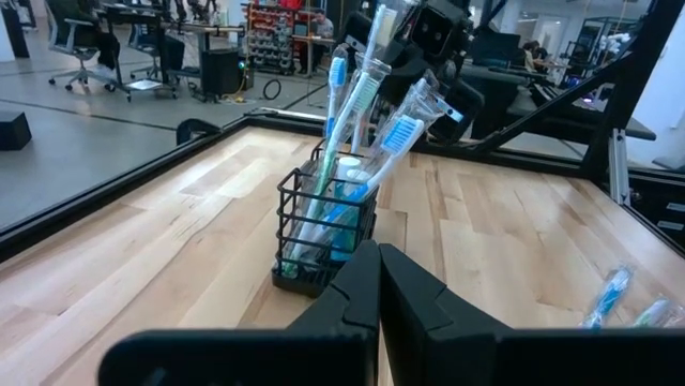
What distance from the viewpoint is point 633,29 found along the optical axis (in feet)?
1.985

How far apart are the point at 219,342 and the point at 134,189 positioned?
1.729 ft

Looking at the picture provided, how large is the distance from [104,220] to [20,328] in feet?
0.500

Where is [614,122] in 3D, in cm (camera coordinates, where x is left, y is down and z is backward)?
(-51.5, -14.1, -65.5)

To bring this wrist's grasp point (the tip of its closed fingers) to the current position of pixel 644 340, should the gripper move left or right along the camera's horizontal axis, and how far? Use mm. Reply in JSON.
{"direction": "right", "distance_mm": 21}

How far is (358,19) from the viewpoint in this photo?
40.2cm

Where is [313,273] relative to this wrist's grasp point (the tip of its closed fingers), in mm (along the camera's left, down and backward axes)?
(42, 57, -233)

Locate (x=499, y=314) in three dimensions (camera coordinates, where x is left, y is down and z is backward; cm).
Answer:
(-15.6, 11.9, -34.9)

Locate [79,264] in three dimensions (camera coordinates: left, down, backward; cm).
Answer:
(26.9, 6.9, -34.7)

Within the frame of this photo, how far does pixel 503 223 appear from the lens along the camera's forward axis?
51.3 centimetres

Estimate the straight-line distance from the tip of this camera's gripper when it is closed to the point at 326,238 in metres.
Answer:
0.220

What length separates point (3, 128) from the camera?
2.327 meters

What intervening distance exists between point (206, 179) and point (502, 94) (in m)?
0.868

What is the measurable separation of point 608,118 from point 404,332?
783 mm

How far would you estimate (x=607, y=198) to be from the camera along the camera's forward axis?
2.078ft

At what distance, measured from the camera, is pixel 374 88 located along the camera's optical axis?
0.275 meters

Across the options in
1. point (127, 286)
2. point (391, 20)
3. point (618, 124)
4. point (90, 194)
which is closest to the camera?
point (391, 20)

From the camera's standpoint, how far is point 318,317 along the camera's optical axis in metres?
0.062

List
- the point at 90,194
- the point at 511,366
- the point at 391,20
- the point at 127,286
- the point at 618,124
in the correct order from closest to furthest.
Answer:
1. the point at 511,366
2. the point at 391,20
3. the point at 127,286
4. the point at 90,194
5. the point at 618,124

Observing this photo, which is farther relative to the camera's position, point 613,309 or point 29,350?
point 613,309

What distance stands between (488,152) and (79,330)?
2.376 feet

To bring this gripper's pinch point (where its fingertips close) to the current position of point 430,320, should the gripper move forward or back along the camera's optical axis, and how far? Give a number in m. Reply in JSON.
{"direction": "back", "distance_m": 0.048}

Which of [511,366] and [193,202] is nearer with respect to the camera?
[511,366]

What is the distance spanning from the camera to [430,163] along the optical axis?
703 mm

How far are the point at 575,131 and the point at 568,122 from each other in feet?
0.074

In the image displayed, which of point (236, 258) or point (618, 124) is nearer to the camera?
point (236, 258)

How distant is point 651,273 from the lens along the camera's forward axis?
437 mm
